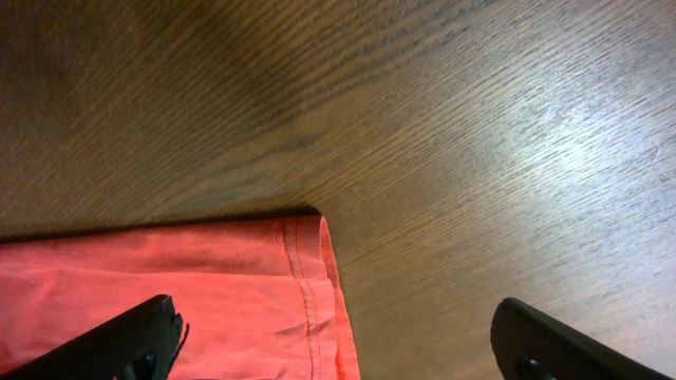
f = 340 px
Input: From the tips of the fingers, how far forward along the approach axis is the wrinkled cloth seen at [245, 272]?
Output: 3.6 in
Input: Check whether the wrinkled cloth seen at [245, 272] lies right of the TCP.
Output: No
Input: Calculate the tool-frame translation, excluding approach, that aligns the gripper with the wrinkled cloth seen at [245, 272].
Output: 2.1 in left, then 2.3 in down
